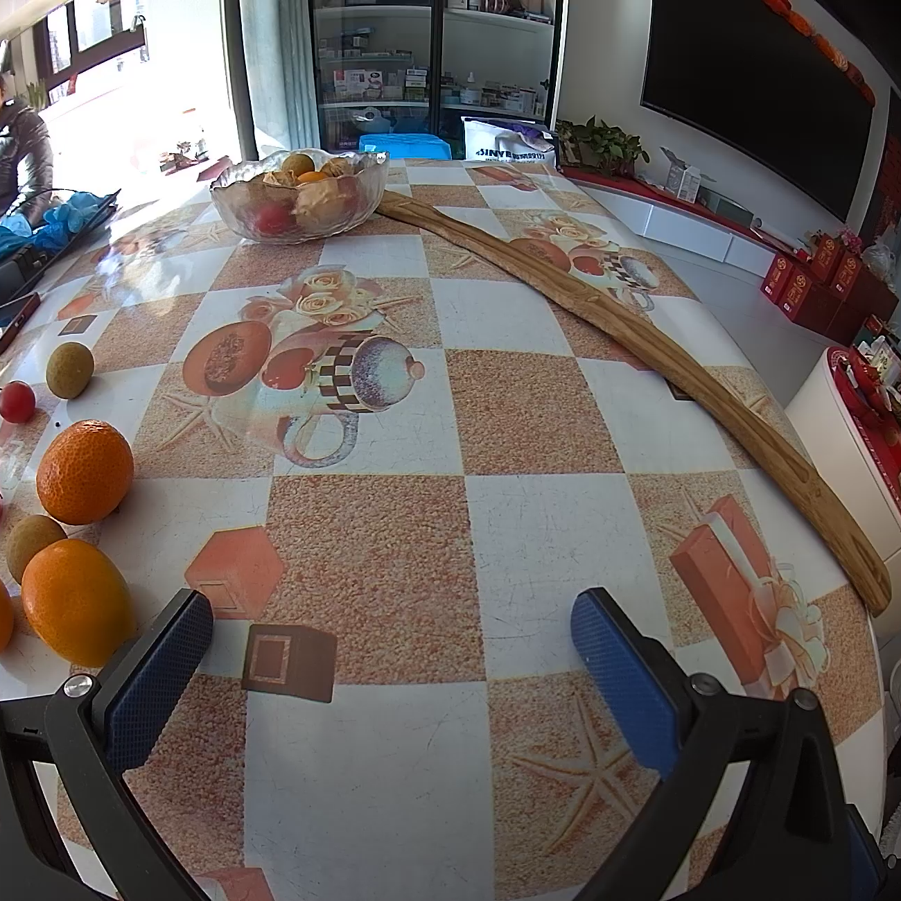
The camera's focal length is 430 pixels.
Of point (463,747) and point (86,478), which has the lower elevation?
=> Point (463,747) is lower.
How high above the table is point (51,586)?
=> Its height is 28 mm.
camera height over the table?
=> It's 115 mm up.
